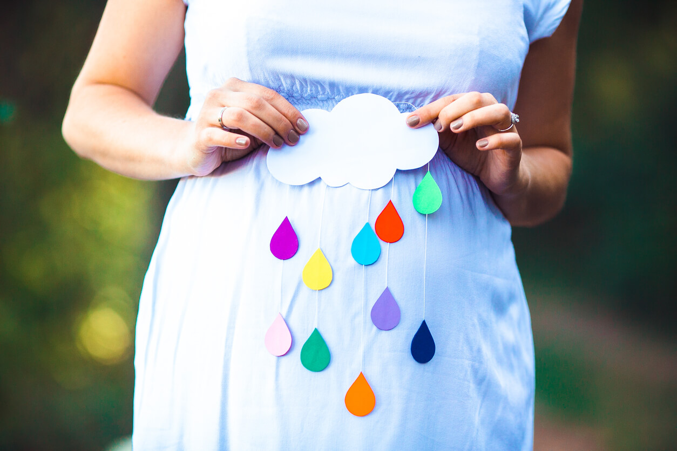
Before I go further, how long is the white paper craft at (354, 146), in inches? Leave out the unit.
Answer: 7.5
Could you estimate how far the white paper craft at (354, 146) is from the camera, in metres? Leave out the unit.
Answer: 0.824
